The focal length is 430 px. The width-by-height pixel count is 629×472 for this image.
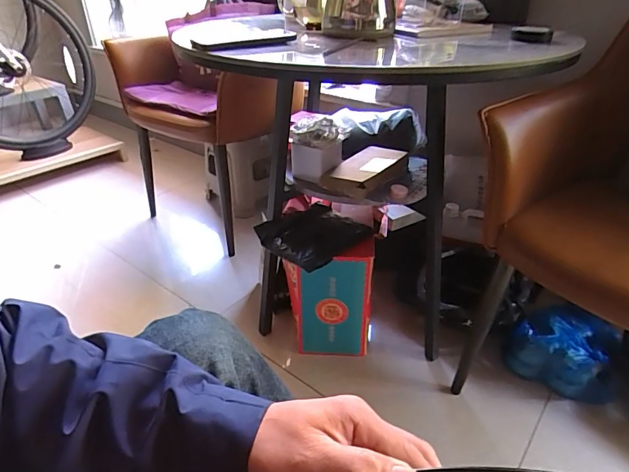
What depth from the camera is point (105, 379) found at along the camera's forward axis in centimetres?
30.8

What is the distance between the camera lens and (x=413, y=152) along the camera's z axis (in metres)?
1.018

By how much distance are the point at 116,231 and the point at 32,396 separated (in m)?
1.724

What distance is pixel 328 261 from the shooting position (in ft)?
2.862

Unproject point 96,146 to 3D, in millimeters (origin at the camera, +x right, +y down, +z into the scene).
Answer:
(-985, -403, 1938)

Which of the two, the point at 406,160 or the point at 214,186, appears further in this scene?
the point at 214,186

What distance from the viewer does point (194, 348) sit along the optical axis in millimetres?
404

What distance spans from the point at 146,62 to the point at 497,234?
1.202m

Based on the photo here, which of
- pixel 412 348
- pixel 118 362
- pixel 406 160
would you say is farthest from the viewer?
pixel 412 348

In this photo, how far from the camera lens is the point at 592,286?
1.990 ft

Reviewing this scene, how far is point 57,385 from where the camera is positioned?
31.9cm

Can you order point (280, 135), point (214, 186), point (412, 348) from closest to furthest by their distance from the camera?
point (412, 348), point (280, 135), point (214, 186)

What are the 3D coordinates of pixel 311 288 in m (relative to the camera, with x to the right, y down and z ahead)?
(-0.007, 0.116, 0.952)

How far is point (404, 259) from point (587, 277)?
630 millimetres

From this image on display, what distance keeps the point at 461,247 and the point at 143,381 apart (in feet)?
3.162

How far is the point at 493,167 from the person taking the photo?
705 millimetres

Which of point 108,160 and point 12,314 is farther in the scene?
point 108,160

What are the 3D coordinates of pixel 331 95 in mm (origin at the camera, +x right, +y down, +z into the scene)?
(53, -449, 1375)

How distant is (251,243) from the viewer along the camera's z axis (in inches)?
62.70

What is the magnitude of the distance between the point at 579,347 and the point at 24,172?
2.076 meters

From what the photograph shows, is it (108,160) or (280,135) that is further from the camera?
(108,160)

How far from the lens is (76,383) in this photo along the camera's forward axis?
319 mm

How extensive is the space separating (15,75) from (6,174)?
0.400 m
